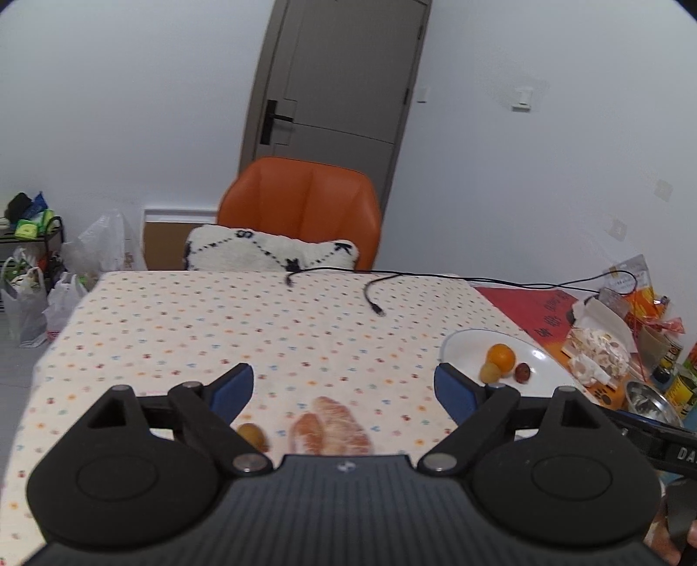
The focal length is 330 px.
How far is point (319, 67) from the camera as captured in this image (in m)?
1.387

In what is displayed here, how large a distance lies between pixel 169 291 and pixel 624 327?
0.727m

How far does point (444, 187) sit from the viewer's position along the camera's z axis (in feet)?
4.718

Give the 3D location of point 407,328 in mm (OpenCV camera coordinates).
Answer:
(87, 55, 461)

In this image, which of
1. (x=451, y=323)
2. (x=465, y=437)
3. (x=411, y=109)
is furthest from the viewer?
(x=411, y=109)

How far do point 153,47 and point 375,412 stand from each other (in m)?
1.783

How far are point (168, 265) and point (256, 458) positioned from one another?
1686 millimetres

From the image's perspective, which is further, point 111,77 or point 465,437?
point 111,77

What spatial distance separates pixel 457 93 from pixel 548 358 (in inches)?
55.42

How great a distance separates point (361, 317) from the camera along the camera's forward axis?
18.64 inches

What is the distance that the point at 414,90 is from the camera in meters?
1.596

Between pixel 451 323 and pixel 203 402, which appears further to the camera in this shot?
pixel 451 323

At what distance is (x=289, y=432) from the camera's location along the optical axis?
10.35 inches

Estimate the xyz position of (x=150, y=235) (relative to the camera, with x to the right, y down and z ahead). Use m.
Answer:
(-0.979, -0.278, 1.395)

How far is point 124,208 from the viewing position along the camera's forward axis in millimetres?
1357

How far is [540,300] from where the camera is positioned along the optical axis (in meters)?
0.717

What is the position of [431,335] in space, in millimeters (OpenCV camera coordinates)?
(124, 65, 463)

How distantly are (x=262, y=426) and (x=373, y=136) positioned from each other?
1.747 metres

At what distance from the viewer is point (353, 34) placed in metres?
1.340

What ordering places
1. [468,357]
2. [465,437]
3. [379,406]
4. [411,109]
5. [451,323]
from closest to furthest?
[465,437] < [379,406] < [468,357] < [451,323] < [411,109]

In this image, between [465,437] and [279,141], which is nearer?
[465,437]

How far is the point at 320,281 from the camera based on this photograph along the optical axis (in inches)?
21.93

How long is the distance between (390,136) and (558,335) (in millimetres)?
1533
